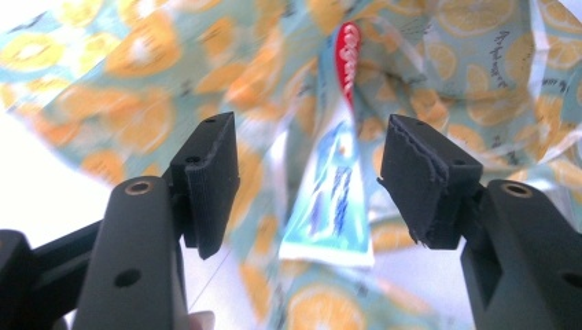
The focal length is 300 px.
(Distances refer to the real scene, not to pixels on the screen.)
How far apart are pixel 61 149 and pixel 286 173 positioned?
0.569 ft

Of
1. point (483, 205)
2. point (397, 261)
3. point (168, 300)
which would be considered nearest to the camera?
point (168, 300)

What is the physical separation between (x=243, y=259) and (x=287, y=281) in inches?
1.26

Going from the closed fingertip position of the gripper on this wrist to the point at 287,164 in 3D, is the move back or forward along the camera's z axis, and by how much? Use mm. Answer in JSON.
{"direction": "forward", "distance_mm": 114}

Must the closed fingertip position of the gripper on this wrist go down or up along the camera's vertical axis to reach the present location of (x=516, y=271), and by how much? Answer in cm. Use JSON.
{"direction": "down", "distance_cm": 2.5}

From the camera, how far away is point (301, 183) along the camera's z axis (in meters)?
0.21

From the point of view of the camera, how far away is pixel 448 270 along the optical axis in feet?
0.66

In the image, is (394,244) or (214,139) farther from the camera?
(394,244)

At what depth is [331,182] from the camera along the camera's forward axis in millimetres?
202

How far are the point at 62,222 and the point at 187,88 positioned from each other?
13.2cm

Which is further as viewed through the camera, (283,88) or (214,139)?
(283,88)

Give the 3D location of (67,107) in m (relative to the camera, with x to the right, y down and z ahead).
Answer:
(-0.179, -0.046, 0.237)

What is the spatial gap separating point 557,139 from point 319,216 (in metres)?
0.19

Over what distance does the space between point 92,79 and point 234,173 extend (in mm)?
203

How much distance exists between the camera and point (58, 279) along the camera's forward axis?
0.214 feet

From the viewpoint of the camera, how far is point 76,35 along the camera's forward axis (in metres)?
0.26

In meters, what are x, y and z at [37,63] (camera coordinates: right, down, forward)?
(-0.216, -0.086, 0.252)

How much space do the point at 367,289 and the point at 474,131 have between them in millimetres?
149

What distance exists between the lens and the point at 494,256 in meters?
0.07

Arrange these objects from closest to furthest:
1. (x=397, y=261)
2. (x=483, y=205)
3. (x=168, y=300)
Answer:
(x=168, y=300) → (x=483, y=205) → (x=397, y=261)

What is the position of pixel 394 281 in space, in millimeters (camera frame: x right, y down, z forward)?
(69, 77, 197)

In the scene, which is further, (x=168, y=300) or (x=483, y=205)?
(x=483, y=205)

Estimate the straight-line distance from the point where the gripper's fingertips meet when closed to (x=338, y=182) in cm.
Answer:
9.9

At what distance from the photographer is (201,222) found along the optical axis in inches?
3.26

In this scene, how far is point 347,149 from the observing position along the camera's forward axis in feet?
0.67

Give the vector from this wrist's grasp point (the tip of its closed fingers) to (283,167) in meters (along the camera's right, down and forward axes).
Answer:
(-0.010, 0.006, 0.114)

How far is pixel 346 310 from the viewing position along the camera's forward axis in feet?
0.62
